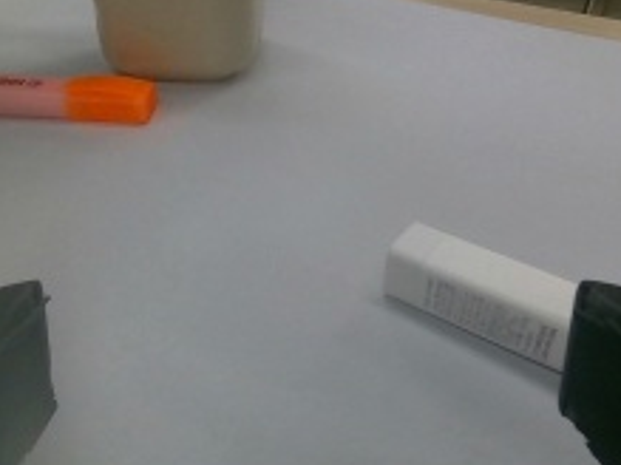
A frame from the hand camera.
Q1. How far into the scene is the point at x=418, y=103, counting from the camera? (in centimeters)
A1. 31.3 cm.

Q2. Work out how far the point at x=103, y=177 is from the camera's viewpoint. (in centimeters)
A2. 25.3 cm.

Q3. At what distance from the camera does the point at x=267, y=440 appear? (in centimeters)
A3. 15.9 cm.

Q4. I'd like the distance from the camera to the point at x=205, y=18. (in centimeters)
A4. 29.9 cm.

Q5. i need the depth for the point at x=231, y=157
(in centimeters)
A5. 26.9 cm.

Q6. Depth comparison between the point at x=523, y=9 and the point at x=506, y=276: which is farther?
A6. The point at x=523, y=9.

